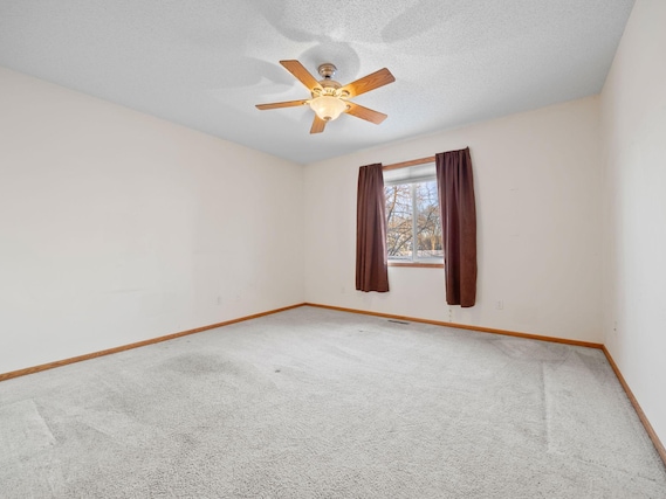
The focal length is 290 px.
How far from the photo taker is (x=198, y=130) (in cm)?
377

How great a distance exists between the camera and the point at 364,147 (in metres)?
4.45

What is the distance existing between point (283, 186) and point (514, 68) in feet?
11.6

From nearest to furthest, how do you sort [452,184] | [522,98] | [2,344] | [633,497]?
[633,497], [2,344], [522,98], [452,184]

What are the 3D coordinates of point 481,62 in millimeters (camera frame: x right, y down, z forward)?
(1213, -1520, 2308)

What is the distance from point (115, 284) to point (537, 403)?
12.7 feet

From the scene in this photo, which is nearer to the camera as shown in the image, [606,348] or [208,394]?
[208,394]

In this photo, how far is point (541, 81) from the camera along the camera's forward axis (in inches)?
102

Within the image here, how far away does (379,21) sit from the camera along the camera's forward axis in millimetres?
1890

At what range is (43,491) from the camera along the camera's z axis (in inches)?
49.9

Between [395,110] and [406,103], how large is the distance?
180mm

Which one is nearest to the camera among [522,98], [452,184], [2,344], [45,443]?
[45,443]

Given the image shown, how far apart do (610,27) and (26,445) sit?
4373 millimetres

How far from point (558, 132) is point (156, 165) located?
4491 millimetres

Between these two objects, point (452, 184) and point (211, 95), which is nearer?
point (211, 95)

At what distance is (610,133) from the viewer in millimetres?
2413

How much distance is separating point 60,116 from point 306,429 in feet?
11.4

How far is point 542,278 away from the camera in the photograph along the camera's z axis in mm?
3127

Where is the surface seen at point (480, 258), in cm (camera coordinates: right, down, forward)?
(182, 12, 348)

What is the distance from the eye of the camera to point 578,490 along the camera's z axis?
1179 millimetres

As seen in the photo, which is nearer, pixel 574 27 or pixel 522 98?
pixel 574 27

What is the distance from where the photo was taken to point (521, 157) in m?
3.24

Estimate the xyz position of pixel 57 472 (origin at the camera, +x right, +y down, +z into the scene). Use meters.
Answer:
(-1.27, 1.03, 1.37)
